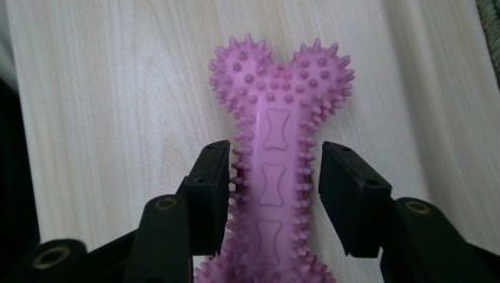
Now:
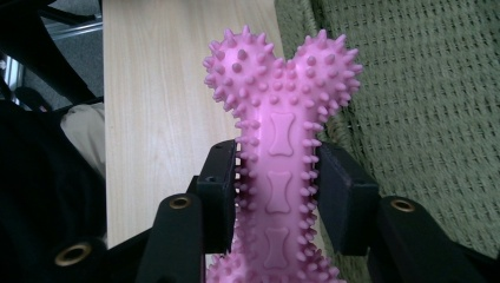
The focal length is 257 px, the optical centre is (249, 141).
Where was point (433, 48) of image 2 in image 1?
out of view
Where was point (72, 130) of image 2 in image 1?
out of view
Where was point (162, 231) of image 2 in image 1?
on the gripper
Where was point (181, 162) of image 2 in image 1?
[195, 59]
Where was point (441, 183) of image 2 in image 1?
out of view
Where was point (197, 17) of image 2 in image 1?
out of view
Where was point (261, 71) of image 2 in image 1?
moved
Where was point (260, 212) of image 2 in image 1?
moved
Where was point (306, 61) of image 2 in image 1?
moved
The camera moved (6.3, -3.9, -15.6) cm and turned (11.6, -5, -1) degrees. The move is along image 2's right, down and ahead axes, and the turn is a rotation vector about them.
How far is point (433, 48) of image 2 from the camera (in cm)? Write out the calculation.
Same point in image 1: out of view, so can't triangulate
Depth by eye ~ 29.3 cm
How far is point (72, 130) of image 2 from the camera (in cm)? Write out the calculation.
Same point in image 1: out of view, so can't triangulate
Depth by eye ~ 40.1 cm
